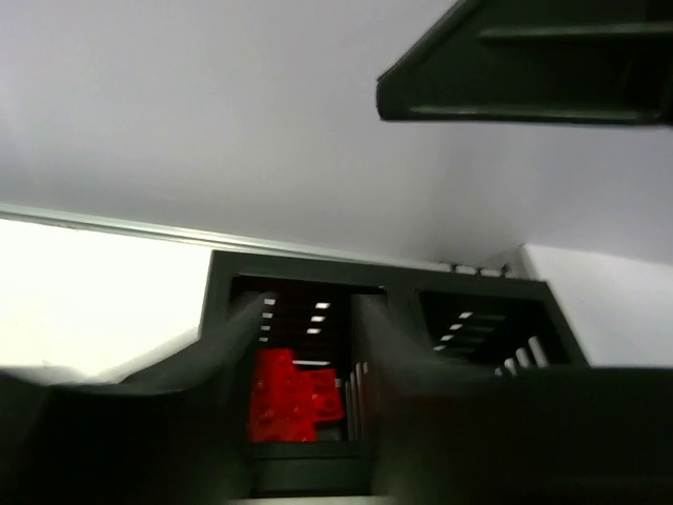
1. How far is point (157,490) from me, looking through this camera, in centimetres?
6.5
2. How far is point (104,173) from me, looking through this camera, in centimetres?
38.2
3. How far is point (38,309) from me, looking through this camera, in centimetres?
29.6
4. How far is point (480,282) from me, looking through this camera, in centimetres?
22.4
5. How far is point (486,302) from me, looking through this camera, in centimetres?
22.3
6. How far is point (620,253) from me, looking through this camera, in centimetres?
47.6
